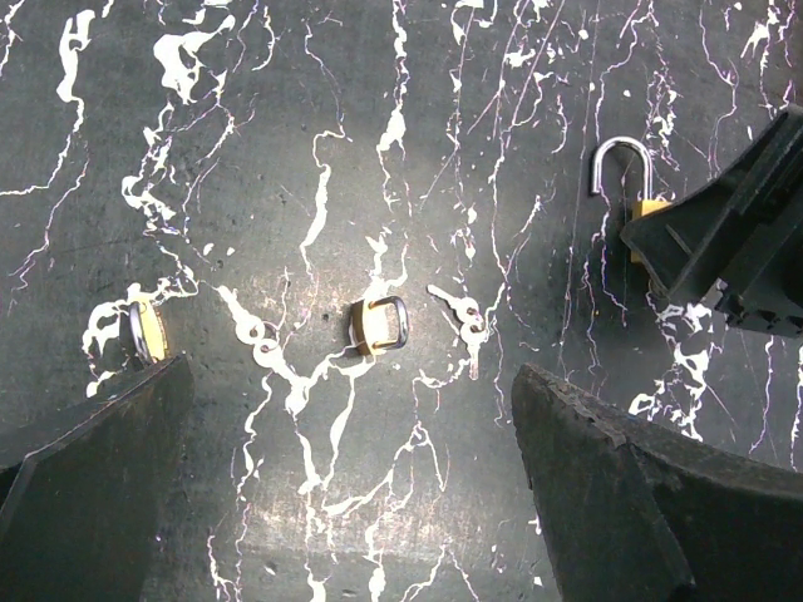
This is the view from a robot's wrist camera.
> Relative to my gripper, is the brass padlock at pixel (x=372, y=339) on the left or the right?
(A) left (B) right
B
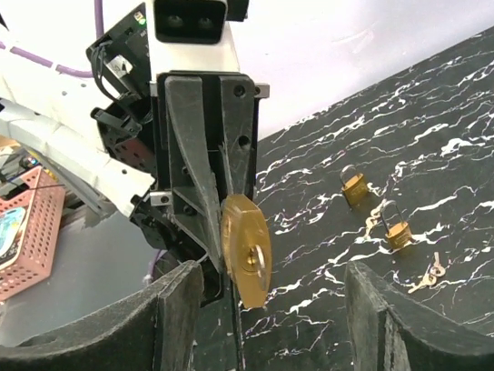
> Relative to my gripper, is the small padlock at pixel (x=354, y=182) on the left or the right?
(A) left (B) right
B
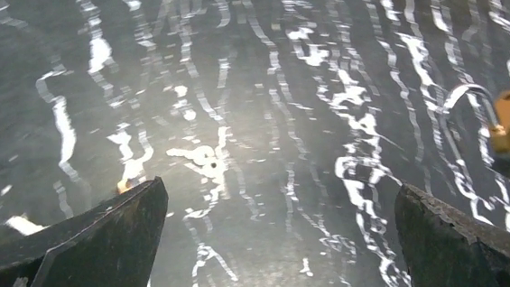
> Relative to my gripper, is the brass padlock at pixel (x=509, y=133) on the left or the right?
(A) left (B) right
B
